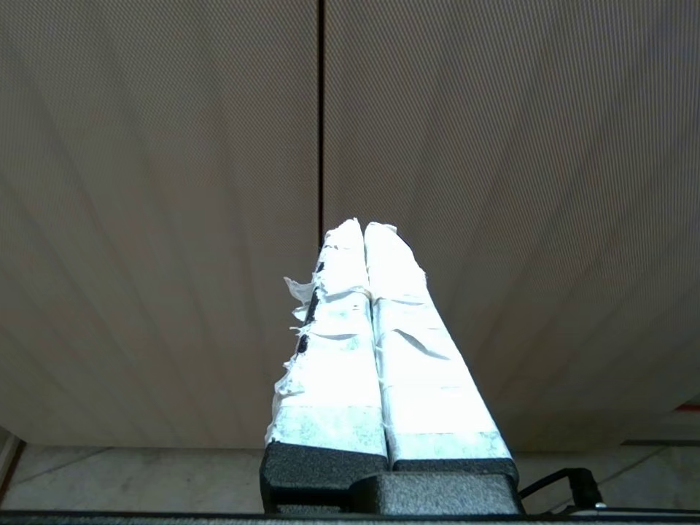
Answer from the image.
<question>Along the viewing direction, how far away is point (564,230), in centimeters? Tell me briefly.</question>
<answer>Seen from the camera, point (564,230) lies at a depth of 31.7 cm.</answer>
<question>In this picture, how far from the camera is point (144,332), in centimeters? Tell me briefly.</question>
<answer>Along the camera's viewing axis, point (144,332) is 40.9 cm out.</answer>
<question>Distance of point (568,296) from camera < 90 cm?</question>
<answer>yes</answer>
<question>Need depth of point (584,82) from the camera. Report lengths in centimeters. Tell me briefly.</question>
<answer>In camera coordinates, point (584,82) has a depth of 23.4 cm.</answer>
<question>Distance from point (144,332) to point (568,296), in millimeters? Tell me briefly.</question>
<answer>The distance of point (568,296) from point (144,332) is about 353 mm.</answer>
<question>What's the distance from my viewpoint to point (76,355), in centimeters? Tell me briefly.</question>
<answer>The distance between the lens and point (76,355) is 44.3 cm.</answer>
